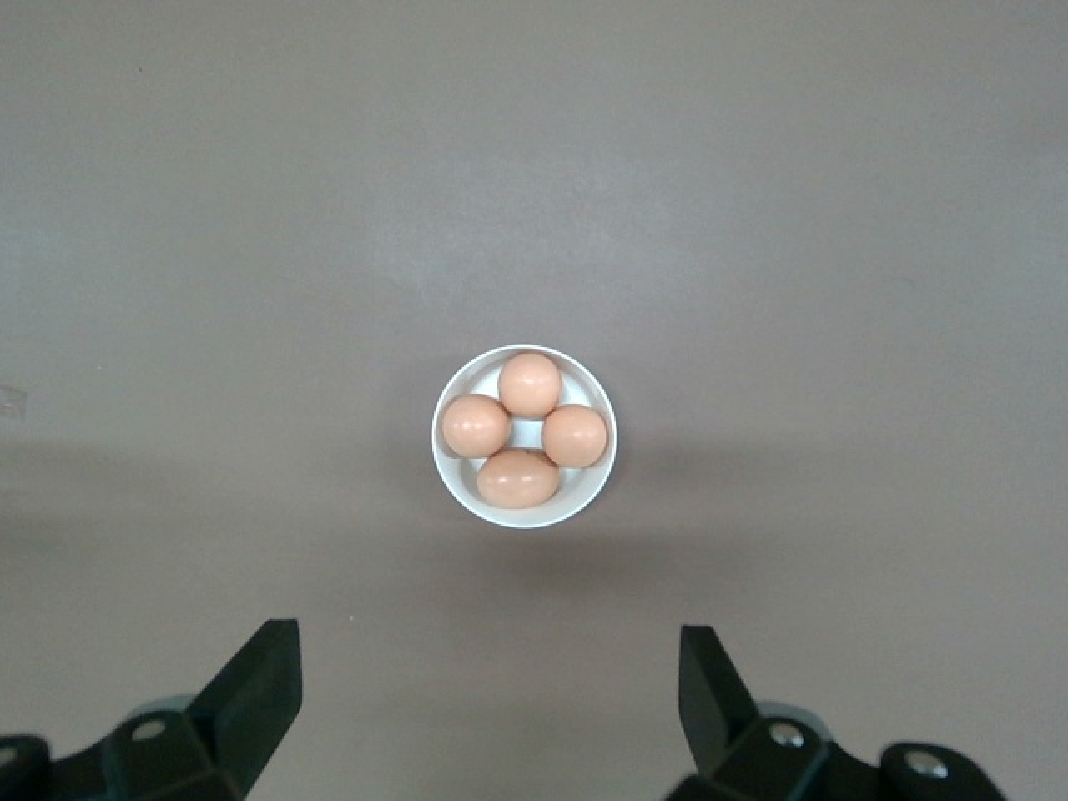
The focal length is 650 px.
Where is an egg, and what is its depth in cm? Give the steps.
Position in the image: (518, 479)
Opposite edges: (478, 478), (559, 478)
Apparent size = 559 - 478 = 81 px
Real size ≈ 5.4 cm
Depth = focal length × real size / apparent size = 650 × 5.4 / 81 = 43.3 cm
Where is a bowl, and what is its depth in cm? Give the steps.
Position in the image: (476, 379)
Opposite edges: (523, 344), (523, 528)
Apparent size = 528 - 344 = 184 px
Real size ≈ 12.0 cm
Depth = focal length × real size / apparent size = 650 × 12.0 / 184 = 42.4 cm
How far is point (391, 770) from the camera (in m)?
0.496
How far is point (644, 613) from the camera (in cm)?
47.2
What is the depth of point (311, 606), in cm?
48.5
